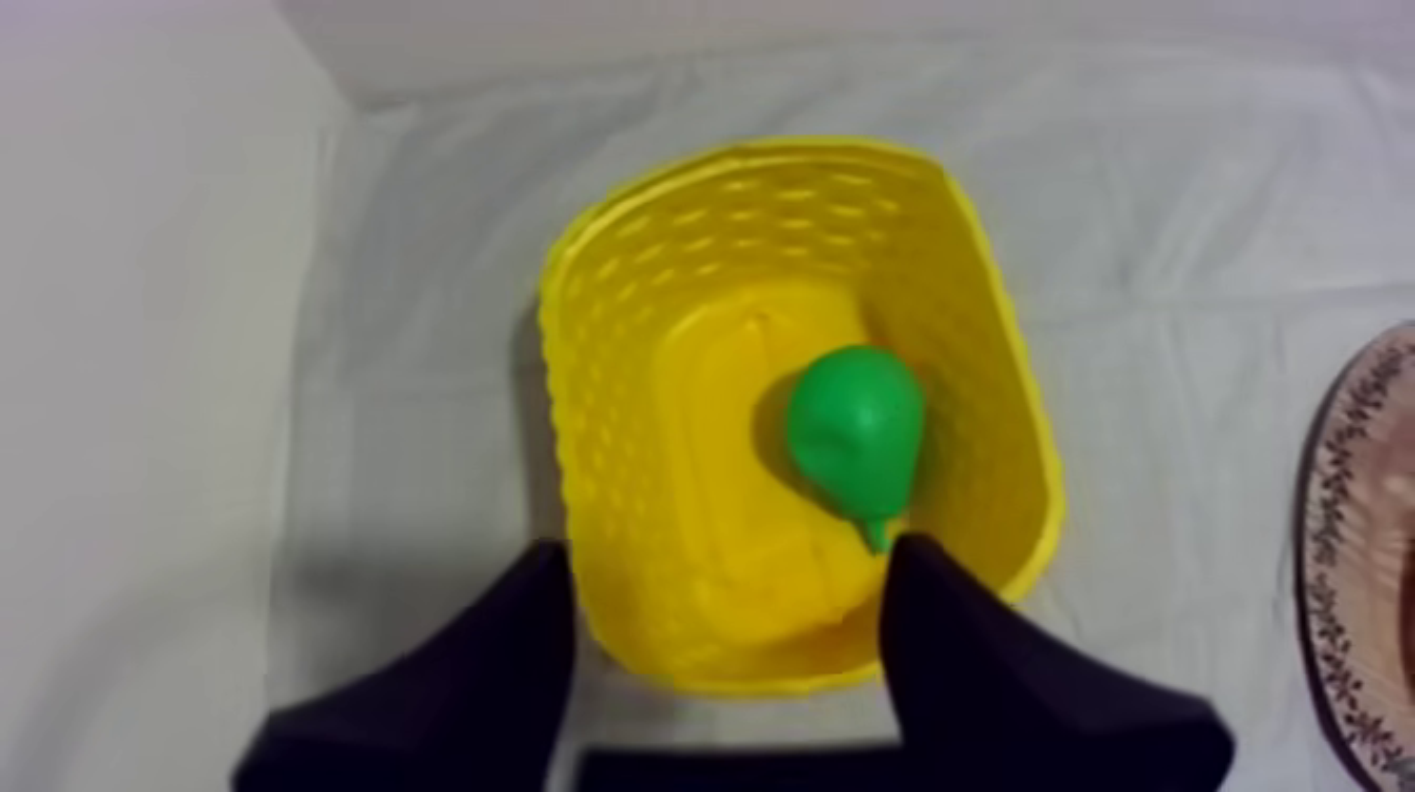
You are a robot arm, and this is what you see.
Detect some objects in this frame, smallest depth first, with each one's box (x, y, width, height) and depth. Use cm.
green toy pear: [785, 345, 139, 209]; 36.2 cm
yellow plastic basket: [539, 137, 524, 556]; 44.6 cm

